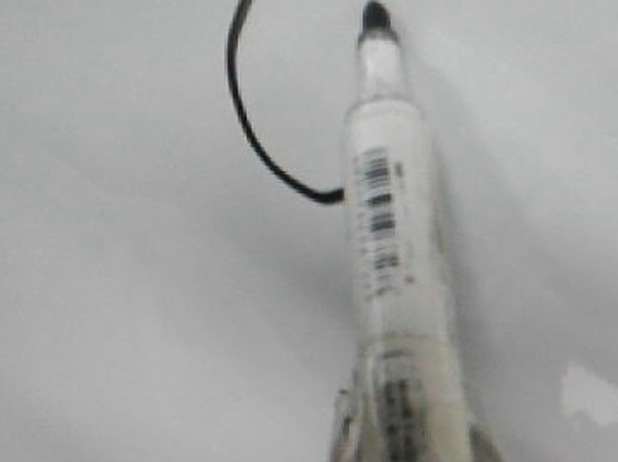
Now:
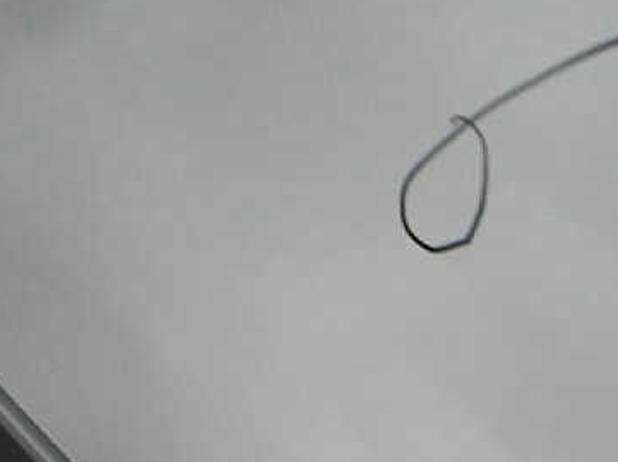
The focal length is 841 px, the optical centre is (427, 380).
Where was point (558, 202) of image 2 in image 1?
[534, 87]
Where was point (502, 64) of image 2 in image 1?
out of view
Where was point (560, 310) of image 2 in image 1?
[576, 325]
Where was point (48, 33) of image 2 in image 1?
out of view
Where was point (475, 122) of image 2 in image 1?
out of view
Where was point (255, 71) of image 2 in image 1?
out of view
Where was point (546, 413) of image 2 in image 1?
out of view
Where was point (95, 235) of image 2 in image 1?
out of view
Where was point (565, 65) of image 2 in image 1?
out of view
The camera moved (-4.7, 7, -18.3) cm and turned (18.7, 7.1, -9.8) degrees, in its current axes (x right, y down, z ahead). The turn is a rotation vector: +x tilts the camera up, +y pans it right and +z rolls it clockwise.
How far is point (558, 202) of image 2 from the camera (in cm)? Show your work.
Same point in image 1: (534, 87)
Lens distortion: small
Without the rotation = (534, 87) rotated by (-18.7, -7.1, 9.8) degrees = (448, 385)
Parallax in y = 385 − 202 = 183 px
Pixels from centre = 385 − 380 = 5 px
Depth = (focal length × move down − pixels from centre × move ahead) / parallax = (841 × 7 − 5 × (-18.3)) / 183 = (5887 − (-91.5)) / 183 = 5978.5 / 183 = 32.7 cm
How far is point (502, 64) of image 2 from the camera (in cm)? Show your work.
Same point in image 1: out of view, so can't triangulate
Depth ≈ 32.7 cm
